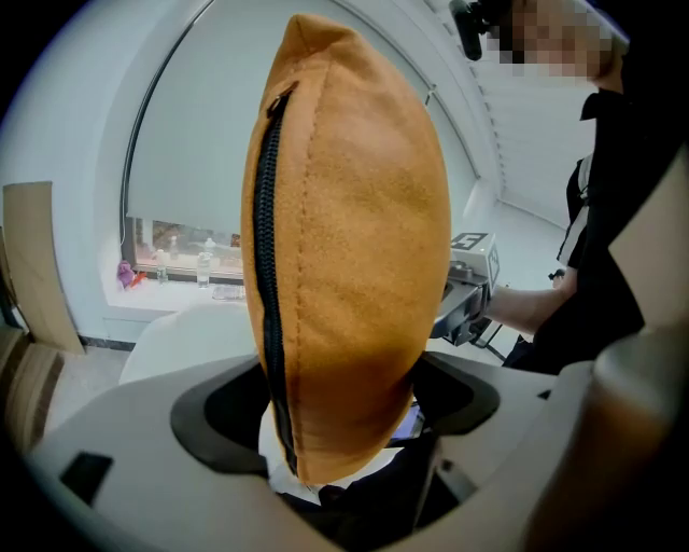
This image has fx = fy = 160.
distance camera to the cushion @ (x=346, y=247)	52mm.
true distance the cushion @ (x=346, y=247) to the black zip @ (x=268, y=280)	28mm.
farther one between the black zip @ (x=268, y=280) and the surface at (x=460, y=261)	The surface at (x=460, y=261).
true distance the surface at (x=312, y=194) to the surface at (x=460, y=261)	217mm.
farthest of the surface at (x=196, y=224) and the surface at (x=327, y=304)	The surface at (x=196, y=224).
depth order the surface at (x=239, y=150) vs the surface at (x=340, y=246) - farther	The surface at (x=239, y=150).
the surface at (x=327, y=304) to the surface at (x=239, y=150) straight line	1074mm.
distance between the surface at (x=209, y=342) and the surface at (x=196, y=224)	651mm.
